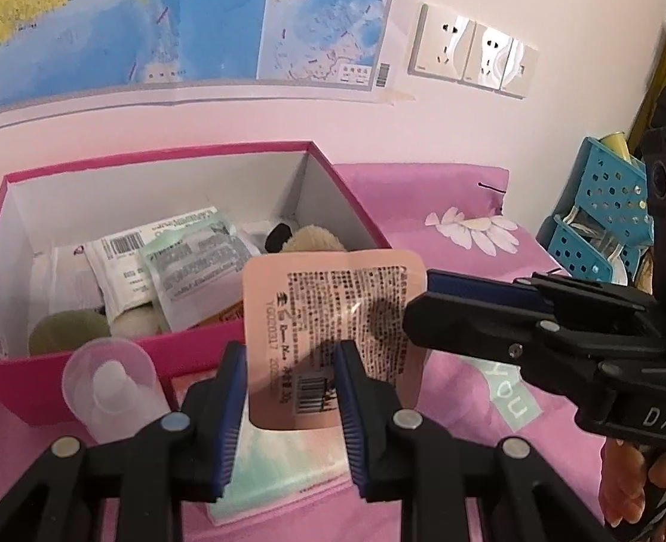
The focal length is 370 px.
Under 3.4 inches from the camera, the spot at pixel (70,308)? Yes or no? No.
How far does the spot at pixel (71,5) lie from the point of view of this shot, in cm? 17.4 centimetres.
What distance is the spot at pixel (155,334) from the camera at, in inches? 8.2 inches.
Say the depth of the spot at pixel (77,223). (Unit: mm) 267 millimetres.
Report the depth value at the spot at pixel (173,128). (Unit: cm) 30.2 centimetres.
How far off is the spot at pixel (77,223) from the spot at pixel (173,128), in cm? 12.6 centimetres.
